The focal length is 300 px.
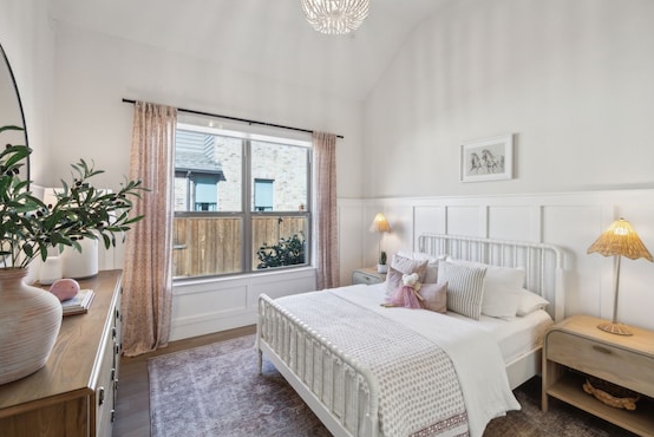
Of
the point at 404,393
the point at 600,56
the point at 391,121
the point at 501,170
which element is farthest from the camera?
the point at 391,121

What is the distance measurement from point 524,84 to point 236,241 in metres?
3.49

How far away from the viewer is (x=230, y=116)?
350 cm

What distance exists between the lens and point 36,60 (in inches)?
84.3

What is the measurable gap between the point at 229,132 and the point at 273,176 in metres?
0.80

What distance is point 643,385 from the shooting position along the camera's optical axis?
5.83ft

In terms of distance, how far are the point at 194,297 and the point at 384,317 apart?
222 cm

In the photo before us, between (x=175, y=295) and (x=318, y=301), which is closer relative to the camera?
(x=318, y=301)

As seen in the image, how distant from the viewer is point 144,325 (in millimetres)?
3044

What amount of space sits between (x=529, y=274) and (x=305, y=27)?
3461 mm

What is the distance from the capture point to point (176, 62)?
3.20 metres

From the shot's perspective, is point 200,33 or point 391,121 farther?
point 391,121

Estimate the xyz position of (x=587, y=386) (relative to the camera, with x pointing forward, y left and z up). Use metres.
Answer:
(2.14, -1.80, -1.16)

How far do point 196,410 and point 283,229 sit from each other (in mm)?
2339

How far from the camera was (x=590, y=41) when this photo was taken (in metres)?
2.35

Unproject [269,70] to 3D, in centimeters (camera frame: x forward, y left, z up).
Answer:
(368, 71, 183)

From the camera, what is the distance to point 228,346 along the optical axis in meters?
3.16

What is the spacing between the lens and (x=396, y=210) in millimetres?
4058

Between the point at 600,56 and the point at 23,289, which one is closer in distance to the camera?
the point at 23,289

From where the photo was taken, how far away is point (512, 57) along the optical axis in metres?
2.83

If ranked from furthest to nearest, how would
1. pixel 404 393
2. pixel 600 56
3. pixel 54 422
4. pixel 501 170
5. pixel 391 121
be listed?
pixel 391 121, pixel 501 170, pixel 600 56, pixel 404 393, pixel 54 422

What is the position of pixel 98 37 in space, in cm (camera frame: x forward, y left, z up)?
(286, 220, 175)

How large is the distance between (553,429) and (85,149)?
4.33 m
